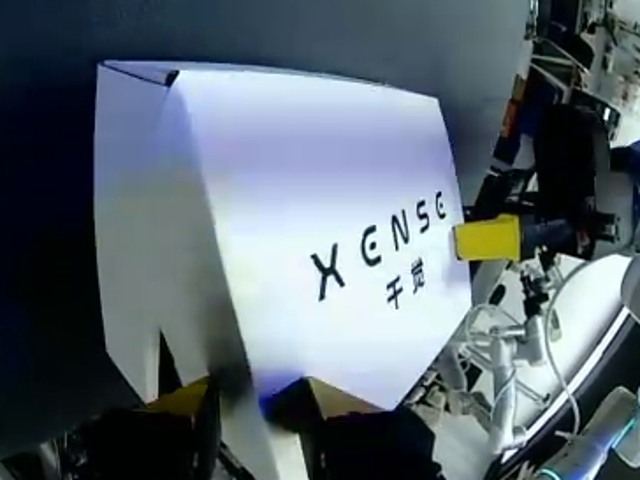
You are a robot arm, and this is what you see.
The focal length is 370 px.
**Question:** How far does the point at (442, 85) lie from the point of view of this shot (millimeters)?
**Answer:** Approximately 325mm.

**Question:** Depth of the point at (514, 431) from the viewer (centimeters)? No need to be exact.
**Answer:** Approximately 119cm.

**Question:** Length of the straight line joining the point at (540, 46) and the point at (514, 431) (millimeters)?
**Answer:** Approximately 3968mm.

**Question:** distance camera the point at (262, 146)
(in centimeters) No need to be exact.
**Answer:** Approximately 9cm.

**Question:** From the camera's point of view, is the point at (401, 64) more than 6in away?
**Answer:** Yes.

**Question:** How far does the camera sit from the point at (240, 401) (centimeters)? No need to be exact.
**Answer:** Approximately 10cm.

